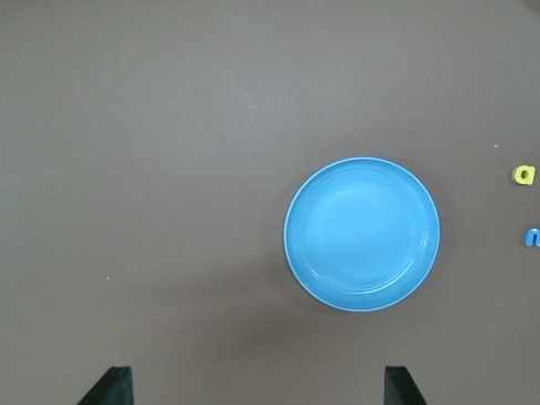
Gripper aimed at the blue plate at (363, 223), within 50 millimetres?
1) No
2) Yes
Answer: 1
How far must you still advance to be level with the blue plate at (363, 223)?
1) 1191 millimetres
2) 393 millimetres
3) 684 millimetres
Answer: 2
